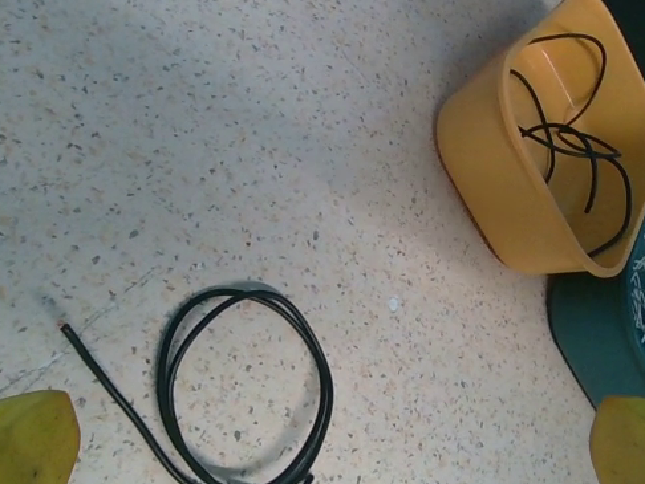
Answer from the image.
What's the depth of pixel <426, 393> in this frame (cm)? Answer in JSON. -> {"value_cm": 29.8}
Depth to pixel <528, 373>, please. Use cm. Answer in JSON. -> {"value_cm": 36.3}
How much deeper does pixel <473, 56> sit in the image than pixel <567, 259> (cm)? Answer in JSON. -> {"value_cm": 8.7}
